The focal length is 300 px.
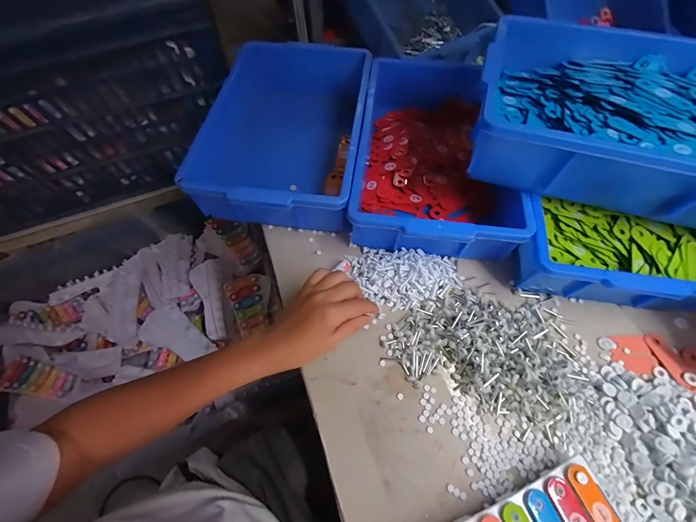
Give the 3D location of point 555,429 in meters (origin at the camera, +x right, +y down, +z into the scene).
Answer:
(0.254, 0.207, 0.367)

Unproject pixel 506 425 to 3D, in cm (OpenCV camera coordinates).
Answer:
(19.7, 20.5, 37.3)

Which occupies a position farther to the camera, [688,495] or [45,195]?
[45,195]

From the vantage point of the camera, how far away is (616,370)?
394mm

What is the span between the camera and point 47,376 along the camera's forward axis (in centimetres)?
76.9

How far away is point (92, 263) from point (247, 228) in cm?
50.0

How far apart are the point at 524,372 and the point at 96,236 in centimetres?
114.0

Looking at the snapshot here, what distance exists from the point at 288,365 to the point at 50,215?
3.456ft

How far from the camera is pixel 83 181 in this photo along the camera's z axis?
0.857 meters

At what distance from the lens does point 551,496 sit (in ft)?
1.019

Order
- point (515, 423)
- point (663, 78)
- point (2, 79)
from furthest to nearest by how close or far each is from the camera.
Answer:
point (2, 79), point (663, 78), point (515, 423)

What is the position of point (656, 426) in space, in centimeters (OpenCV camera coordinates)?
(35.9, 19.3, 34.9)

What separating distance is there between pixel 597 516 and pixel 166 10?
1.048 meters

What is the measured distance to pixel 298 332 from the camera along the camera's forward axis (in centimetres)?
33.5

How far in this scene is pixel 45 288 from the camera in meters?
0.912

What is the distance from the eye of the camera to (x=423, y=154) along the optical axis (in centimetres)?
53.9

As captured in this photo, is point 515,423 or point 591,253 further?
point 591,253

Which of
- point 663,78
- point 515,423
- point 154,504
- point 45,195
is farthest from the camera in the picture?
point 45,195

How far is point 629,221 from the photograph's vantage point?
423mm

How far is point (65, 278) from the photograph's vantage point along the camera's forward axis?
3.045 feet

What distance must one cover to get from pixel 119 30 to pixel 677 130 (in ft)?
3.221

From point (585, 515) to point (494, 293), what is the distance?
0.832 feet

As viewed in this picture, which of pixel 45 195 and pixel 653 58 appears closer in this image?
pixel 653 58
